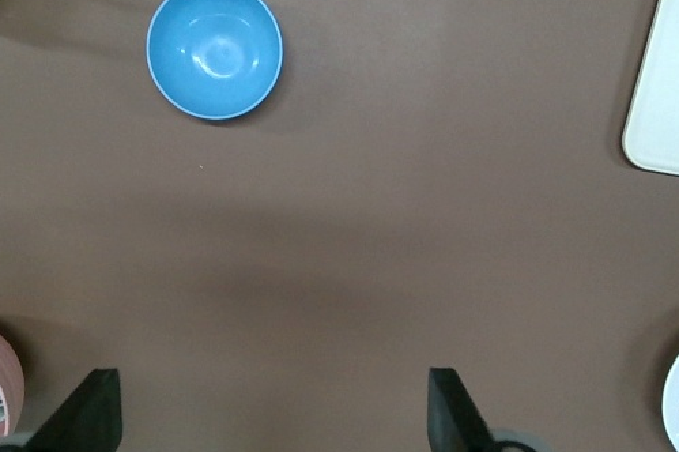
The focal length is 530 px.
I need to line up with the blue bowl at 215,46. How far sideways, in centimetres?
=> 8.8 left
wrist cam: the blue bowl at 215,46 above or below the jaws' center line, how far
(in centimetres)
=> 16.9 up
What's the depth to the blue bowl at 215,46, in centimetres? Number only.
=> 55.1
